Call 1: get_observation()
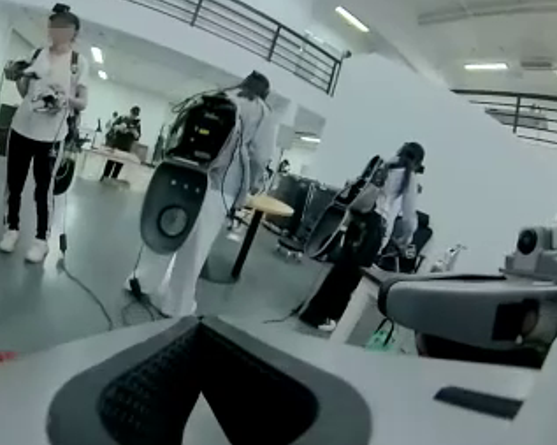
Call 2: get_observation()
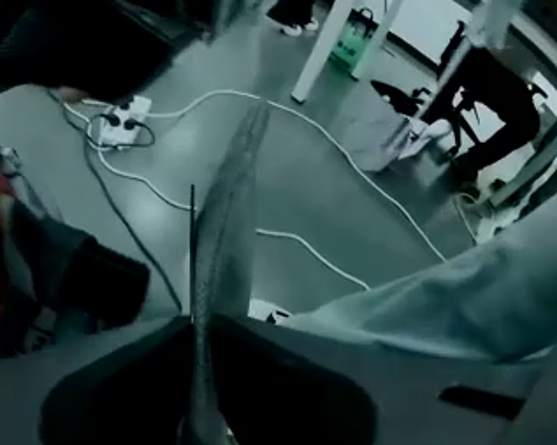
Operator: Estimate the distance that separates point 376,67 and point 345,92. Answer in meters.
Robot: 0.85
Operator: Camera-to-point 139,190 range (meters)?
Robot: 0.63
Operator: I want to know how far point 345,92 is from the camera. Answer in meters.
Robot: 1.42
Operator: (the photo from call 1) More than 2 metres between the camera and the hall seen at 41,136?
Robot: No.
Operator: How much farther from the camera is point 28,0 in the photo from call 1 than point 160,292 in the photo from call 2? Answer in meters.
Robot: 1.25
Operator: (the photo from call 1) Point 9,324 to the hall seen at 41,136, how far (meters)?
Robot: 1.06
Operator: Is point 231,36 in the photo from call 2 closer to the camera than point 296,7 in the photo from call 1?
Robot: Yes.
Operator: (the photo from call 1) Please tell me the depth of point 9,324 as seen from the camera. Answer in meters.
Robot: 0.78
